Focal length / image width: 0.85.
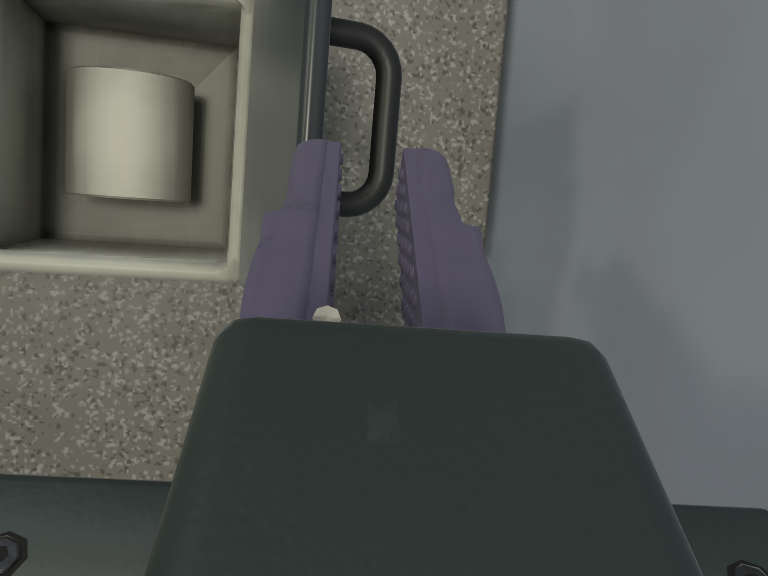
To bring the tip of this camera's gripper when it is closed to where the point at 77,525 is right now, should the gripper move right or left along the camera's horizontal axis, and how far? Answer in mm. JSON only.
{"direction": "left", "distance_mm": 24}

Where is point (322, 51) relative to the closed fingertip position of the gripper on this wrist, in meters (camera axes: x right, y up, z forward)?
(-0.013, 0.036, 0.012)

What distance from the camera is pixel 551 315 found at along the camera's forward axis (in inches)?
13.46

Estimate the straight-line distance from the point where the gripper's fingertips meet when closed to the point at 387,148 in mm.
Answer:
36

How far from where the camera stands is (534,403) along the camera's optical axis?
1.80 inches

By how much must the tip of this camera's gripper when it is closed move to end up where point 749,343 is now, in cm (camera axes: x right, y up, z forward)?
(12.3, -4.7, 4.7)

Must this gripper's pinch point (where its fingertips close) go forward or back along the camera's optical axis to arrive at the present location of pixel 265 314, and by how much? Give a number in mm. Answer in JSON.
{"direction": "back", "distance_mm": 64}

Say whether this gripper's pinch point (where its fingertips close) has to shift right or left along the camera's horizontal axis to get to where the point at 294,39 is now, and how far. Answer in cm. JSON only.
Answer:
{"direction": "left", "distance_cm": 2.2}

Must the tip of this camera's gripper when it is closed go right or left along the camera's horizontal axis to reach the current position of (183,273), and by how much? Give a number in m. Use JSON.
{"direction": "left", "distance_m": 0.086}

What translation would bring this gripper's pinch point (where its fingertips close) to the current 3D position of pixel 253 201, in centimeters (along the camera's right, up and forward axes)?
(-4.7, 0.5, 9.0)

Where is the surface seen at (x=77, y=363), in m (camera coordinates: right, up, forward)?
(-0.177, -0.044, 0.377)

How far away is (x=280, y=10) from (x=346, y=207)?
7.2cm

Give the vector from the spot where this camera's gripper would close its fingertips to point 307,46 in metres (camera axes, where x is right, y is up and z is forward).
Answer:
(-0.017, 0.037, 0.012)

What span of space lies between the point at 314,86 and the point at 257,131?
8.0 centimetres

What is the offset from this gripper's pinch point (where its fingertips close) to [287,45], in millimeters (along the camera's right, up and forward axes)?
(-26, 45, 34)

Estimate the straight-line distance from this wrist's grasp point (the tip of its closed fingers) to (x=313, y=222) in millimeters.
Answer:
45

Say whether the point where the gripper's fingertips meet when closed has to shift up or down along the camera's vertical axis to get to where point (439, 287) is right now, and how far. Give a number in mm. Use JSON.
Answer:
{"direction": "down", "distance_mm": 29}

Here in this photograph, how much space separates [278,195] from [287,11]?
57 mm

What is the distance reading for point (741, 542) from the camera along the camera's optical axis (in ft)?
0.210

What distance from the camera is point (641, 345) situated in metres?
0.268
